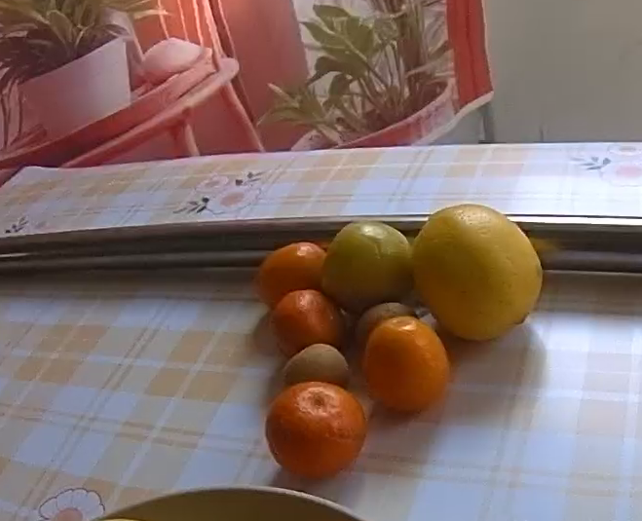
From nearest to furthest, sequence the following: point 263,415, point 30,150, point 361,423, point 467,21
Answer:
point 361,423 < point 263,415 < point 30,150 < point 467,21

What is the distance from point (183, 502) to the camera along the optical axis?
0.255 meters

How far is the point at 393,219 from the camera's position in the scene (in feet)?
1.238

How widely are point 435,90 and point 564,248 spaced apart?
2.948 feet

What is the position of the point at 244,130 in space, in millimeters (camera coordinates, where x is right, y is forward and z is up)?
(-106, 995, 180)

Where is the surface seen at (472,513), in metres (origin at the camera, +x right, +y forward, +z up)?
(0.055, 0.251, -0.092)

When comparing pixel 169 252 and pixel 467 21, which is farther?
pixel 467 21

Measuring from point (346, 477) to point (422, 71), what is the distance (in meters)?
0.977

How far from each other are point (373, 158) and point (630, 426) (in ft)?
0.989

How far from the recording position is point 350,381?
325 millimetres

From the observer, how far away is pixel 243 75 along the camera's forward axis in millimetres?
972

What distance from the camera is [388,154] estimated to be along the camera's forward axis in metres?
0.522

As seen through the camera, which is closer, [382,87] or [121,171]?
[121,171]

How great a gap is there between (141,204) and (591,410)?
1.254ft

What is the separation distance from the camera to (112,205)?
562 millimetres

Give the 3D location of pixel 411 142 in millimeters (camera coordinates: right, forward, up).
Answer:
(146, 1184, 195)

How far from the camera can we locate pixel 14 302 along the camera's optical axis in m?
0.478

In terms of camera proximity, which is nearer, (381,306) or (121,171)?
(381,306)

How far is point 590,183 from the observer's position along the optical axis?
1.378 feet

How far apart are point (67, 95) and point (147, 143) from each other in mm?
124

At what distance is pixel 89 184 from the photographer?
24.58 inches

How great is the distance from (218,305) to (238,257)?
3.0 cm

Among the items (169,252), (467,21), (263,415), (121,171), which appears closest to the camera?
(263,415)
